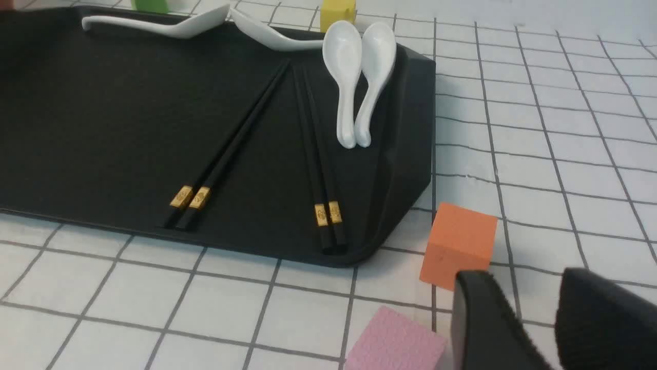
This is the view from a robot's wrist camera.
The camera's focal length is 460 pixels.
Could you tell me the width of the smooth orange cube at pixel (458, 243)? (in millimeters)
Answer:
35 mm
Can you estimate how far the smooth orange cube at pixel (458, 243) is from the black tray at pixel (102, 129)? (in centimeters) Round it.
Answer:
29 cm
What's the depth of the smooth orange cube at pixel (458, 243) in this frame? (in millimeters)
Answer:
264 mm
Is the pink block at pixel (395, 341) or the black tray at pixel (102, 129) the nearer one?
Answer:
The pink block
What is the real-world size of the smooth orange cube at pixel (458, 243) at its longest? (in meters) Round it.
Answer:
0.05 m
